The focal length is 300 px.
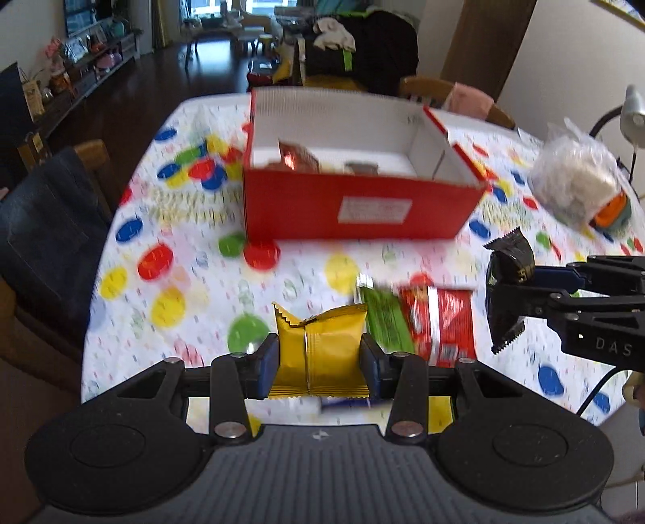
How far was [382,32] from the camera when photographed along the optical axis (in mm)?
1508

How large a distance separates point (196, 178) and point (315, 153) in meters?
0.195

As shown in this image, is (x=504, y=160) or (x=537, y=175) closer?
(x=537, y=175)

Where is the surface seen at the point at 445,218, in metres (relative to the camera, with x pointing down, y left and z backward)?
(-0.063, -0.157, -0.353)

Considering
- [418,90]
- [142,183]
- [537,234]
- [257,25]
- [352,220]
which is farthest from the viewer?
[257,25]

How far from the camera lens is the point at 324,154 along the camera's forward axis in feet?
1.550

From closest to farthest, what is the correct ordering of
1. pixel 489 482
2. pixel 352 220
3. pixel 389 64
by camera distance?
1. pixel 489 482
2. pixel 352 220
3. pixel 389 64

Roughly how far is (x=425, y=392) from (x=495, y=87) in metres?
3.032

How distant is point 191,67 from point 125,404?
3.692 metres

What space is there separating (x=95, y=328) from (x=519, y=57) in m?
1.681

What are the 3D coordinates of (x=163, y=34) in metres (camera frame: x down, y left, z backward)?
(-3.482, 2.325, -2.991)

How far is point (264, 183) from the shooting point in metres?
0.275

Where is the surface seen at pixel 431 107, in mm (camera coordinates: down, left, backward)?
(-566, -393, -902)

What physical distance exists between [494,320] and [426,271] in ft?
0.610

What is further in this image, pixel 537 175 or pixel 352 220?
pixel 537 175

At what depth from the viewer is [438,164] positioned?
0.413m

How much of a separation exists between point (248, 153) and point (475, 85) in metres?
2.691

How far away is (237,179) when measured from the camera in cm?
40.8

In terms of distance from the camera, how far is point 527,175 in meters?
0.572

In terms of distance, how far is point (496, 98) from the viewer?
7.054ft

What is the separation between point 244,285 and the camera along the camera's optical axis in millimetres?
314

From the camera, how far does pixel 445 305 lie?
0.294 m

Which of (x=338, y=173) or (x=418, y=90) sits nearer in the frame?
(x=338, y=173)
